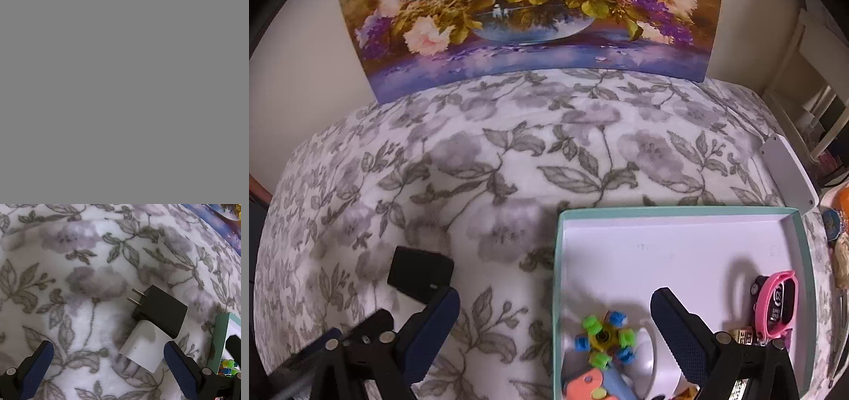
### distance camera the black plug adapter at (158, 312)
13.9 centimeters.

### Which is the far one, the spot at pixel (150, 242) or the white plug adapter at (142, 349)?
The spot at pixel (150, 242).

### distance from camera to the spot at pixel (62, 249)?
15.3 centimeters.

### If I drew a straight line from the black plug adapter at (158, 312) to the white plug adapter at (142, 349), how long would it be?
4.0 centimeters.

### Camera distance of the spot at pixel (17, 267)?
13.2 centimeters.

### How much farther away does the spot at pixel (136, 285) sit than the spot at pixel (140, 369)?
2.2 centimeters.

